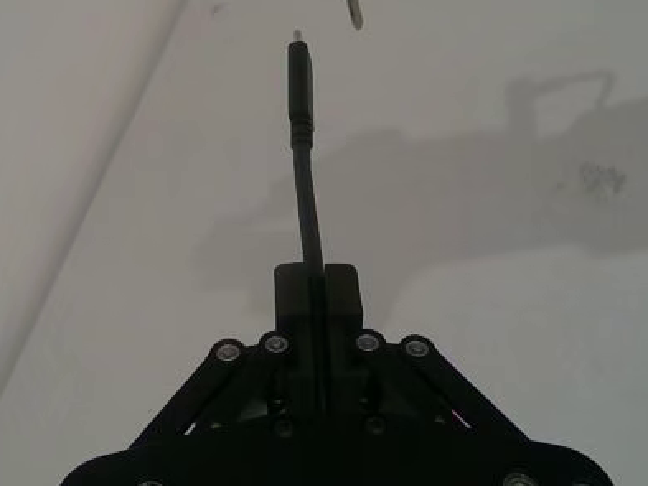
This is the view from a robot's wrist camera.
<question>How far does the camera sit from the spot at pixel (18, 74), in cm? Reply in plain English.</question>
<answer>Maybe 42.2 cm.</answer>
<question>Which sits further from the lens, the spot at pixel (511, 58) or the spot at pixel (345, 287)? Reply in plain English.</question>
<answer>Farther: the spot at pixel (511, 58)</answer>
<question>please estimate depth for the spot at pixel (236, 468)
I need it in cm. Reply in plain English.</question>
<answer>Its depth is about 10.6 cm.</answer>
<question>What depth does the camera see the spot at pixel (427, 188) at, in cm? Reply in plain English.</question>
<answer>That's 31.3 cm.</answer>
<question>Depth estimate for the spot at pixel (548, 98), please. I need it in cm. Reply in plain English.</question>
<answer>The spot at pixel (548, 98) sits about 31.4 cm away.</answer>
<question>please estimate depth for the spot at pixel (561, 61)
I need it in cm. Reply in plain English.</question>
<answer>Maybe 32.1 cm.</answer>
